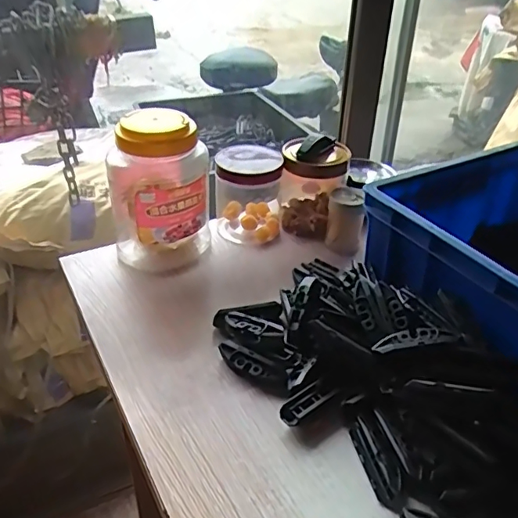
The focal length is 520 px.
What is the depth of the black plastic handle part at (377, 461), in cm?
39.9
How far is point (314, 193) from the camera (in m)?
0.635
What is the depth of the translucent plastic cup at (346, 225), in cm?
64.7
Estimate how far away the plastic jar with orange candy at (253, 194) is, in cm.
66.0
